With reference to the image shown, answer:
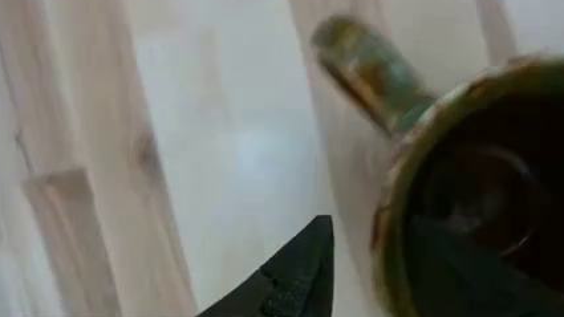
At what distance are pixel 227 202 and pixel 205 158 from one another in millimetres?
26

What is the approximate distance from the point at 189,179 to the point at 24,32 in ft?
0.406

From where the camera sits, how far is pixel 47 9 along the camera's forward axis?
0.251m

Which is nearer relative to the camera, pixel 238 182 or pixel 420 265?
pixel 420 265

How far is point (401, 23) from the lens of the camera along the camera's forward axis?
216mm

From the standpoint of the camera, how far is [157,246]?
23.8 centimetres

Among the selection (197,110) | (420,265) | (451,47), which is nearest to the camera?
(420,265)

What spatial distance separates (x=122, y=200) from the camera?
245mm

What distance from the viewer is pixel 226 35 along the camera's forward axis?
234 millimetres

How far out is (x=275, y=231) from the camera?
0.737 ft

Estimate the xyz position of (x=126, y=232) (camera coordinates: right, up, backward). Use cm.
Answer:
(-8.3, -4.0, -24.2)

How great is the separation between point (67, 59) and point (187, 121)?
7.7cm

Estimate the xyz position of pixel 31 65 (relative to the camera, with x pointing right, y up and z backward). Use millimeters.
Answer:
(-138, 51, -254)

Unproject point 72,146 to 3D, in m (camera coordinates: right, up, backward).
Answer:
(-0.115, 0.007, -0.251)

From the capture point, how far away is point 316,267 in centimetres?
7.5

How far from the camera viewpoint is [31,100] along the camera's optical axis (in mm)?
255

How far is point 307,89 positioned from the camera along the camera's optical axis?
223 millimetres

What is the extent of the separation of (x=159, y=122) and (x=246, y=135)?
0.049 metres

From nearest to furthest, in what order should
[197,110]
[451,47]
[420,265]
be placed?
1. [420,265]
2. [451,47]
3. [197,110]

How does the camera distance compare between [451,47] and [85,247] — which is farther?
[85,247]

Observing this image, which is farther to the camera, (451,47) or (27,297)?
(27,297)

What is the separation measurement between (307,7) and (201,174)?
105mm

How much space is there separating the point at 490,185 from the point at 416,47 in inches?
3.23
